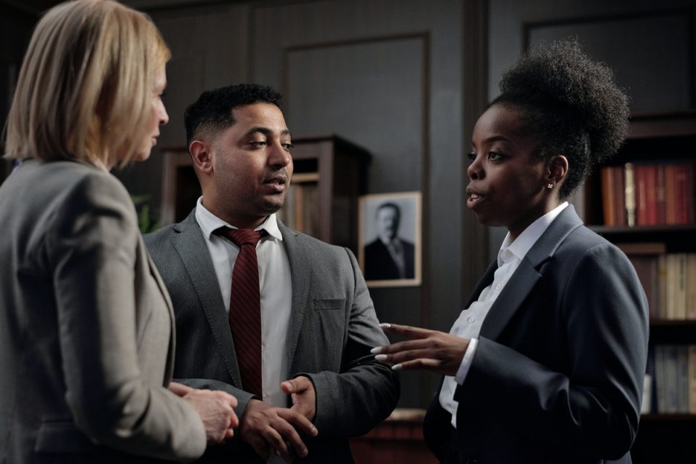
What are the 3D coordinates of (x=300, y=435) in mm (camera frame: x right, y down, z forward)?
(-111, 479, 2044)

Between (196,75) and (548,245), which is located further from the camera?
(196,75)

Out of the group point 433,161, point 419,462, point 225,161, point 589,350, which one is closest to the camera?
point 589,350

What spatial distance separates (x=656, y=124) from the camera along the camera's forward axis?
12.2ft

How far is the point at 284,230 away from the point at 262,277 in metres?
0.18

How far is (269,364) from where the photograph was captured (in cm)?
213

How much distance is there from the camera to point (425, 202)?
4.37m

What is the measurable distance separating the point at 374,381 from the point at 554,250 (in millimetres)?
607

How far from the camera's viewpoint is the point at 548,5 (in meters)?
4.32

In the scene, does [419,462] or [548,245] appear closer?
[548,245]

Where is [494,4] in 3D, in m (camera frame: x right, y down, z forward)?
(0.74, -1.16, 4.41)

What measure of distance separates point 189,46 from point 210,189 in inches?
110

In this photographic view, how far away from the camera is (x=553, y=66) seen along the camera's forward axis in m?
1.97

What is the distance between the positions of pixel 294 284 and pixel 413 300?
223 cm

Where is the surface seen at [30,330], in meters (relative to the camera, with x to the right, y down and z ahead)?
(-0.47, 0.14, 1.27)

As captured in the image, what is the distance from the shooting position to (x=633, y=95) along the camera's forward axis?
162 inches

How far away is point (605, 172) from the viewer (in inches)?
151

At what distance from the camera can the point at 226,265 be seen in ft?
7.28

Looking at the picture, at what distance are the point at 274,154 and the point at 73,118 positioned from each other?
3.46 feet

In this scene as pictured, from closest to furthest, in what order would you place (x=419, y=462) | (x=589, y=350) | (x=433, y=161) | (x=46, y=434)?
(x=46, y=434)
(x=589, y=350)
(x=419, y=462)
(x=433, y=161)

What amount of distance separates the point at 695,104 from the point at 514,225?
8.15 feet

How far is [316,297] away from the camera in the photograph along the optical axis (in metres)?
2.20
